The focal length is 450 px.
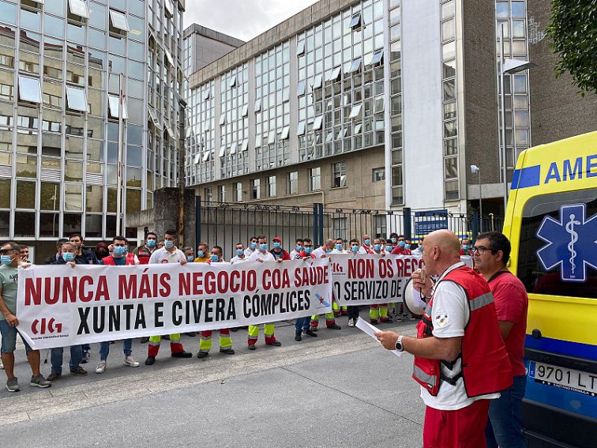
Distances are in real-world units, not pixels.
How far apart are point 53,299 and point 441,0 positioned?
30087 mm

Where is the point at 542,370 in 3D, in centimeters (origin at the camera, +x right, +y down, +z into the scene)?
(171, 102, 317)

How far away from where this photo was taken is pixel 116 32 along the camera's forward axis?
23.1 metres

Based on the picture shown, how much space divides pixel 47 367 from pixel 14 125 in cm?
1693

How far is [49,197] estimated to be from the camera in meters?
20.8

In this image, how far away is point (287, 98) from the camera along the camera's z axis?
133ft

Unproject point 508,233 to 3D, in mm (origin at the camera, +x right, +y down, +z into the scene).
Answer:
(1677, 75, 3617)

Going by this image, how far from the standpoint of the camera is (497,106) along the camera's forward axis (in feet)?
98.9

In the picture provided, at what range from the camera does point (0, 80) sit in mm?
19484

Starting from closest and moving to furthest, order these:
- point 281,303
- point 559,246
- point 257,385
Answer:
point 559,246 < point 257,385 < point 281,303

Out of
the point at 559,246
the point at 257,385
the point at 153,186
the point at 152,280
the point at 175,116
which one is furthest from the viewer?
the point at 175,116

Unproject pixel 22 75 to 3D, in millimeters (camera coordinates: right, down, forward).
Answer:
(-12233, -6580, 20125)

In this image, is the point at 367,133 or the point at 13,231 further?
the point at 367,133

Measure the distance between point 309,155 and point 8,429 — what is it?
3474cm

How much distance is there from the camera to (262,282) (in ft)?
27.2

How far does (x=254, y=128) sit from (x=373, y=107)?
48.5 ft

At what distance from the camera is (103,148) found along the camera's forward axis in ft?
73.9

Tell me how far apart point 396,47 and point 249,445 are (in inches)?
1246

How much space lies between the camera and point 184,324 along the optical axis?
7.32m

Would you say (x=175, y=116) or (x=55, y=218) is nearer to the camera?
(x=55, y=218)

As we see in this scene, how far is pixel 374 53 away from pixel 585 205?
108 feet

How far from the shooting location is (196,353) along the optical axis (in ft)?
25.0

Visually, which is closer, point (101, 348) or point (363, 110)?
point (101, 348)
